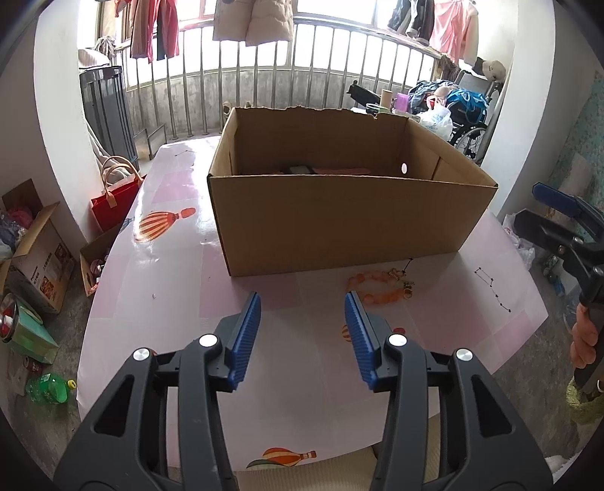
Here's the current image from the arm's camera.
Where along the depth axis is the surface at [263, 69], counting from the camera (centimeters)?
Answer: 147.9 cm
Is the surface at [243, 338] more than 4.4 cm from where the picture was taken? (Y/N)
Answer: Y
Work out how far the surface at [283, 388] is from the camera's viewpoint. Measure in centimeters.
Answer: 15.4 cm
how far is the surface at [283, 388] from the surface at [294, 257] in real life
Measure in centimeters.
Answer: 11.7 cm
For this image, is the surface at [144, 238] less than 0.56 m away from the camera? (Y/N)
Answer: Y
